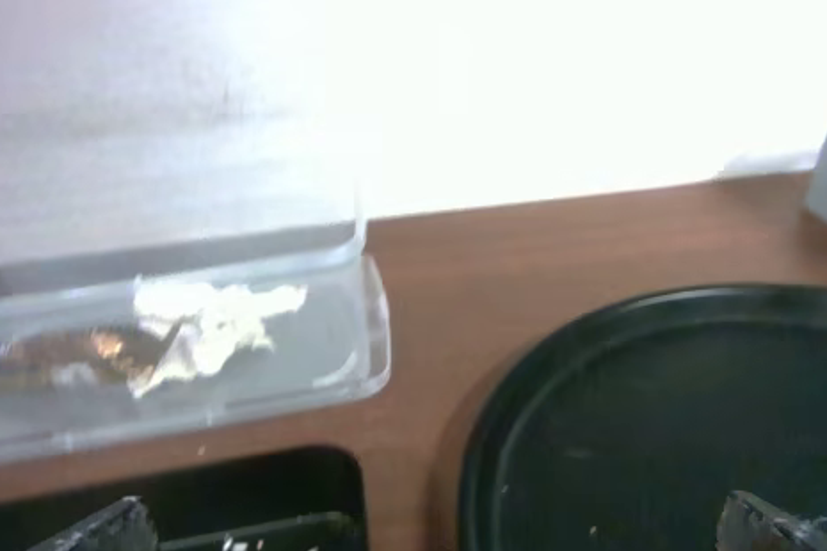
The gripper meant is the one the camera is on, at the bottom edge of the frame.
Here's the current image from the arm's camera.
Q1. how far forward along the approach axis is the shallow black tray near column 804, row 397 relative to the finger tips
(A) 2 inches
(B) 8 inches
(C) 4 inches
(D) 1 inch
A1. B

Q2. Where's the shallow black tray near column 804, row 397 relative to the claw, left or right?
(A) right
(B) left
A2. A

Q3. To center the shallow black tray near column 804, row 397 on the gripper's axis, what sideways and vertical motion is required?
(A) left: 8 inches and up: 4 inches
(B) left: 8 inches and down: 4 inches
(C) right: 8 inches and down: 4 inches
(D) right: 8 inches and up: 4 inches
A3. C

